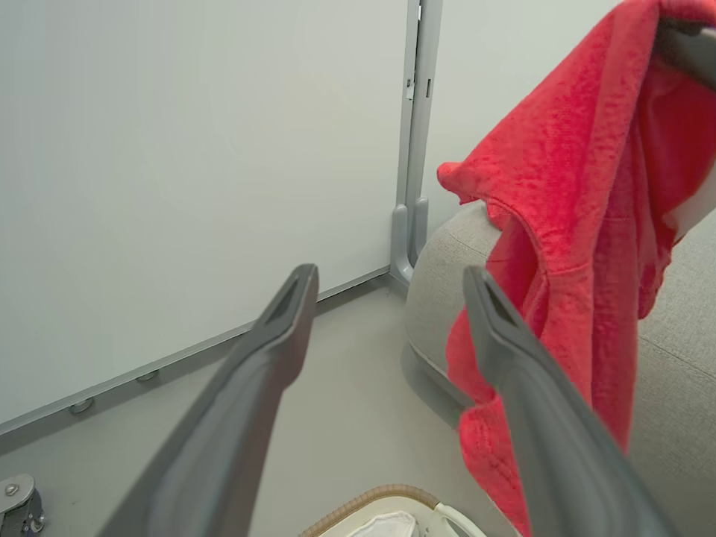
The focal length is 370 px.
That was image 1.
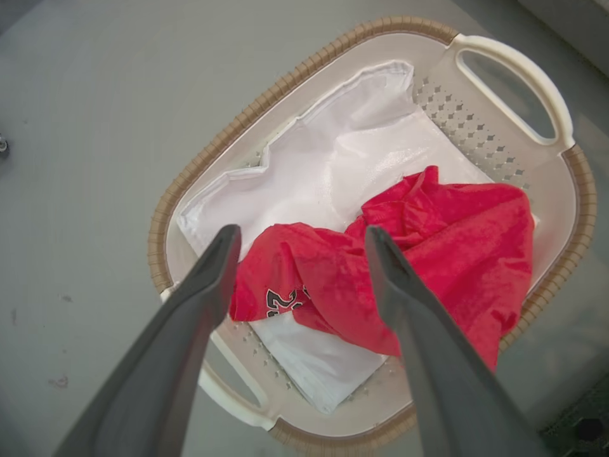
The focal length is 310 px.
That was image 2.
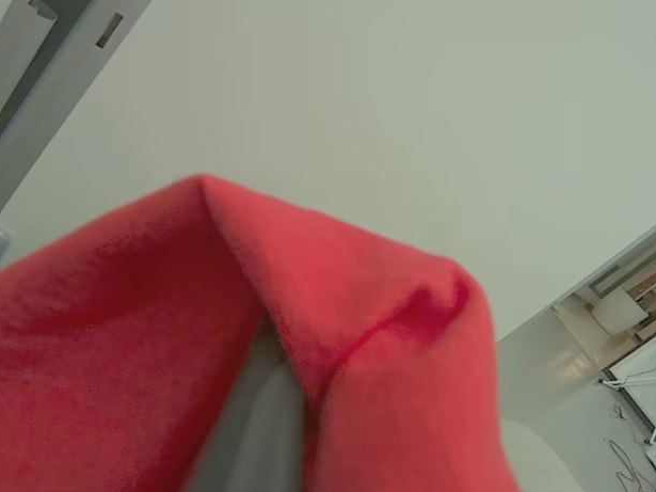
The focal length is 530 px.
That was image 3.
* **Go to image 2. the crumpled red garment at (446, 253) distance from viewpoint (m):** 0.232
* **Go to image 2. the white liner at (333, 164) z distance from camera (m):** 0.323
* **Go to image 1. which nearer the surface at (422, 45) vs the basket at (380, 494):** basket at (380, 494)
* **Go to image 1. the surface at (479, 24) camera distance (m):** 0.717
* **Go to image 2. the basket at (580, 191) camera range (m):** 0.217
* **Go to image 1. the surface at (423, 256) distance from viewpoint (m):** 0.570
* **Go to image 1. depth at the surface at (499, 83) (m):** 0.834
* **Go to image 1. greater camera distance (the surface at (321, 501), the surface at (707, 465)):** surface at (321, 501)
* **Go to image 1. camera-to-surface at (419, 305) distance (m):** 0.575
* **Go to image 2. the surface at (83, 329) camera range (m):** 0.364
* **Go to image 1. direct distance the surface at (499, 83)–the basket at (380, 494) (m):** 0.881
